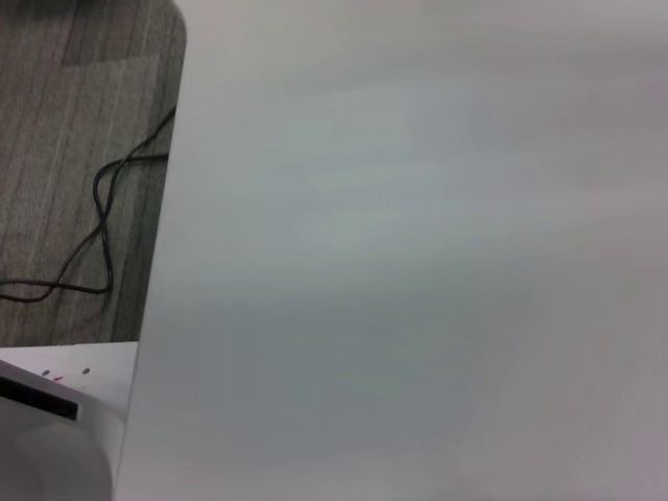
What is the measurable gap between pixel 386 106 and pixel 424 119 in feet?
0.059

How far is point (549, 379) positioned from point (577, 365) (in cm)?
1.0

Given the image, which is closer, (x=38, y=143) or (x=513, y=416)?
(x=513, y=416)

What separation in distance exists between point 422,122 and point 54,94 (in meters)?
1.368

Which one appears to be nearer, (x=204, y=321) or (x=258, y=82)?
(x=204, y=321)

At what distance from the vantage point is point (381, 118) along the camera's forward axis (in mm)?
270

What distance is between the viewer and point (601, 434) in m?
0.201

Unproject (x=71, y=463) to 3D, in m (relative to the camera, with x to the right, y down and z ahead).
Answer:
(-0.258, 0.203, 0.611)

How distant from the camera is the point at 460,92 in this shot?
0.877 feet

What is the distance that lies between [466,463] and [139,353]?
129mm

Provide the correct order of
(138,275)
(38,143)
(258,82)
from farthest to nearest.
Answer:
(38,143)
(138,275)
(258,82)

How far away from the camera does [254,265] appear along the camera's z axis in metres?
0.253

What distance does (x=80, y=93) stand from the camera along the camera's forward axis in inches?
55.22

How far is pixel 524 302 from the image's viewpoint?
0.224 meters

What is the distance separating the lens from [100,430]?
2.155 feet

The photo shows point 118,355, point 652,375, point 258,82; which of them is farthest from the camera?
point 118,355

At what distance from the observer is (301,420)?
223mm

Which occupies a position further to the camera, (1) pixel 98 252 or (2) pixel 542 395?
(1) pixel 98 252

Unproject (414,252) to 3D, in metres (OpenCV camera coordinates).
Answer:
(0.028, 0.000, 0.241)

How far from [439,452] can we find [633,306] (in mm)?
81

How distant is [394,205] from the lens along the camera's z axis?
0.823 feet

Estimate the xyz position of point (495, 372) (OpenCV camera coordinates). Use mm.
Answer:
(52, 41, 216)

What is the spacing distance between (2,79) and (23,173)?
291mm
